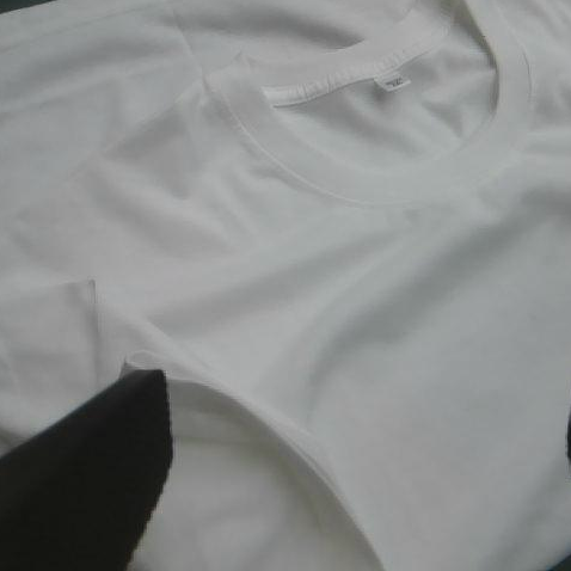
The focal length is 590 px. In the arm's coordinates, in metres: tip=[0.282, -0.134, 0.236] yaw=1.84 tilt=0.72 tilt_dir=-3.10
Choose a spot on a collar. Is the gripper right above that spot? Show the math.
Collar: pixel (386, 177)
Spot straight below the gripper: (306, 440)
Offset right in the picture ~ 0.042 m
Offset up in the picture ~ 0.136 m
Picture right, in the arm's axes = (cos(yaw), sin(yaw)) = (cos(1.84), sin(1.84)) = (-0.266, 0.964)
Picture up, in the arm's axes = (-sin(yaw), cos(yaw)) = (-0.964, -0.266)
Move = offset right * picture right + offset up * picture up = 0.042 * (-0.266, 0.964) + 0.136 * (-0.964, -0.266) = (-0.142, 0.004) m
Goal = tip + move = (0.282, -0.134) + (-0.142, 0.004) = (0.140, -0.130) m
Distance to move = sqrt((-0.142)**2 + 0.004**2) = 0.142 m
Lined up (within 0.02 m)? 0.142 >= 0.02, so no
